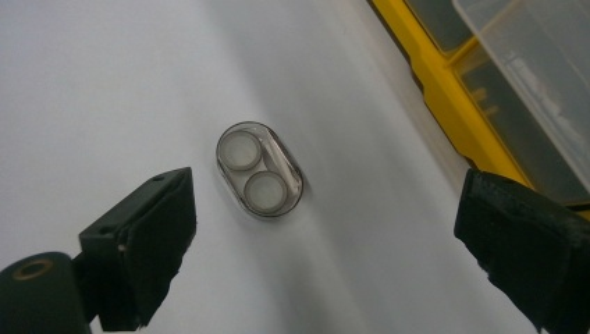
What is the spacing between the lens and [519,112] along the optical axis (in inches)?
7.08

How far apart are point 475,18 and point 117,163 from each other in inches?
9.25

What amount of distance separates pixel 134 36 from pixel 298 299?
21.0 centimetres

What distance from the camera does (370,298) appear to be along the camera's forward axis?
18.8 cm

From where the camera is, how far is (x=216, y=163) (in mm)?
197

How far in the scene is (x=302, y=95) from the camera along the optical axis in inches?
8.69

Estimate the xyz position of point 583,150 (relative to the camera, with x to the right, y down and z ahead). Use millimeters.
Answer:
(148, -8, 154)

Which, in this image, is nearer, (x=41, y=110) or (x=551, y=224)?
(x=551, y=224)

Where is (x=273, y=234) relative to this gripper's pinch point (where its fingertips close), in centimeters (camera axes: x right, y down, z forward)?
(-2.2, 3.6, 7.8)

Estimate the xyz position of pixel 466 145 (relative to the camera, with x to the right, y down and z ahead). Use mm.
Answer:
(122, -15, 213)

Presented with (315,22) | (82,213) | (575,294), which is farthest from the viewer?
(315,22)

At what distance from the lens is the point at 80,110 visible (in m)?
0.193

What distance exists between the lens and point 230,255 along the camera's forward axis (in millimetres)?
183

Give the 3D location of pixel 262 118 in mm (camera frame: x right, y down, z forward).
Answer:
(-22, -33, 211)

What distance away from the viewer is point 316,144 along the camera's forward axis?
0.695 feet

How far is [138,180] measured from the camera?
0.187 meters

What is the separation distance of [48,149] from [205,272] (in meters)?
0.122

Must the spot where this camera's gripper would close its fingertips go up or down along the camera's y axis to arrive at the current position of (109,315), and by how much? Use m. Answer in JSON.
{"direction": "down", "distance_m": 0.025}

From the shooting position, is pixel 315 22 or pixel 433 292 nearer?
pixel 433 292

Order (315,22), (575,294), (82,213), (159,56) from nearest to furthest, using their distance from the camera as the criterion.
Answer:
1. (575,294)
2. (82,213)
3. (159,56)
4. (315,22)

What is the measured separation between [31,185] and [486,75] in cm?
28.4

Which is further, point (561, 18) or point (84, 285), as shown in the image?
point (561, 18)

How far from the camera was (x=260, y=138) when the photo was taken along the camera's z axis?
7.36 inches

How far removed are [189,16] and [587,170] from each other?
0.266 m

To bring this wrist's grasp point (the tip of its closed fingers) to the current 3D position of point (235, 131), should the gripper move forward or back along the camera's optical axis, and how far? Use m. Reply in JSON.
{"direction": "forward", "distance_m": 0.074}

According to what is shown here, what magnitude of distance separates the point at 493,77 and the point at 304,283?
0.566 feet

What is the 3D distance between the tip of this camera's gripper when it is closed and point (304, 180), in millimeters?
91
